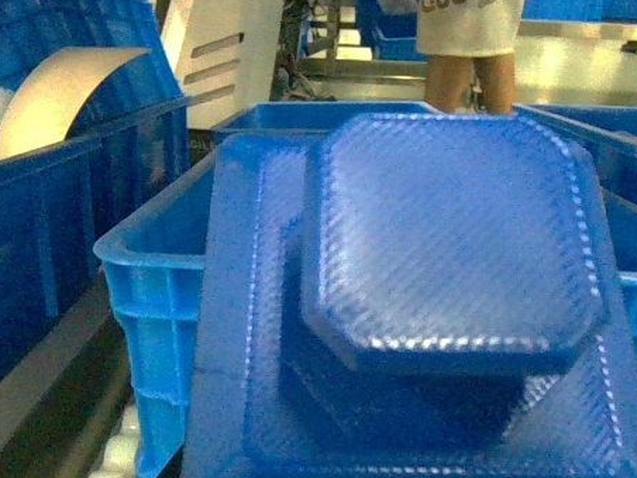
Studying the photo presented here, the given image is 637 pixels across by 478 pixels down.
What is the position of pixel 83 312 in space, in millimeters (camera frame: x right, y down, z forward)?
(-219, 69, 533)

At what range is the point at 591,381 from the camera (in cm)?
6.3

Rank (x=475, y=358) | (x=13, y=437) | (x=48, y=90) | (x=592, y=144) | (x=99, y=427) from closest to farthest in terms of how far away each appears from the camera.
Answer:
(x=475, y=358)
(x=13, y=437)
(x=99, y=427)
(x=48, y=90)
(x=592, y=144)

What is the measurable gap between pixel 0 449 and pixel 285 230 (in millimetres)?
372

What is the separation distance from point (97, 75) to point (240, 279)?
0.611m

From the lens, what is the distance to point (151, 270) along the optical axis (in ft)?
0.876

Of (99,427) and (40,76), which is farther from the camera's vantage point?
(40,76)

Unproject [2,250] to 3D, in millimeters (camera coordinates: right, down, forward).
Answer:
(-253, 10, 461)

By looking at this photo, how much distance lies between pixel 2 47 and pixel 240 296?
73.5cm

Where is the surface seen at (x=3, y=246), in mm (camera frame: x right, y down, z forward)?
(-253, 6, 463)

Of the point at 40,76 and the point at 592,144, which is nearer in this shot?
the point at 40,76

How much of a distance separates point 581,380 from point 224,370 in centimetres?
4.0

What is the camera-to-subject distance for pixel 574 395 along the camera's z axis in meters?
0.062

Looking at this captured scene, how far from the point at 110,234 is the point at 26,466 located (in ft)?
0.629

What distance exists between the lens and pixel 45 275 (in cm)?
53.3

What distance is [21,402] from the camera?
399mm

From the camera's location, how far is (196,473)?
0.061 meters

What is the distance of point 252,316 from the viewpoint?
6.4 centimetres

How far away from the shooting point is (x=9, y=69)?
2.230 feet

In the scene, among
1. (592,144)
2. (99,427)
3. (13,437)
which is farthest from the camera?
(592,144)

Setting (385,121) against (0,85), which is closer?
(385,121)

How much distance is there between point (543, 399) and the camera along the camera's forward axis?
0.205 feet
